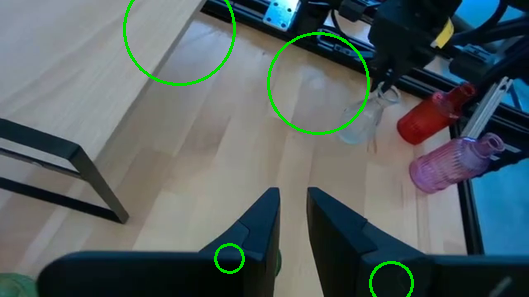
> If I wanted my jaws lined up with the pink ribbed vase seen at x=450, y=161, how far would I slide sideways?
right by 26.6 centimeters
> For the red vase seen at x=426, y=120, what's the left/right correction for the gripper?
right by 26.0 centimeters
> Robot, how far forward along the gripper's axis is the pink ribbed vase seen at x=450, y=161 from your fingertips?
27.5 centimeters
